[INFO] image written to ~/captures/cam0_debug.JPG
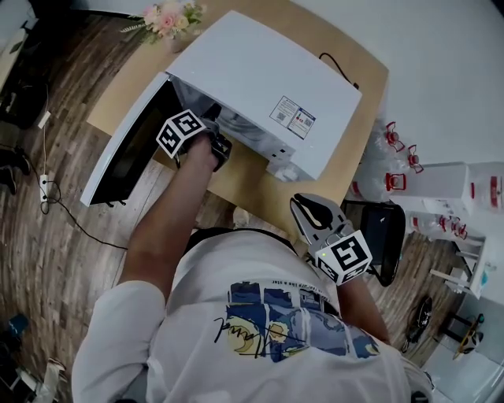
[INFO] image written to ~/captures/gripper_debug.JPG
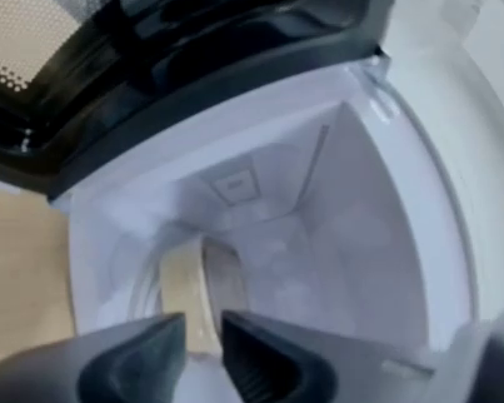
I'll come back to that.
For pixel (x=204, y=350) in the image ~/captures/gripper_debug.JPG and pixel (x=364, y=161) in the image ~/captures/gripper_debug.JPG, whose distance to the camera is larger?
pixel (x=204, y=350) in the image ~/captures/gripper_debug.JPG

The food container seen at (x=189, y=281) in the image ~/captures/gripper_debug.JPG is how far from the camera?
13.4 centimetres

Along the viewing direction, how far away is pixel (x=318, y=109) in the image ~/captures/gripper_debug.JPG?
9.7 centimetres

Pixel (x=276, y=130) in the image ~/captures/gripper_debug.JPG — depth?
10.5 centimetres

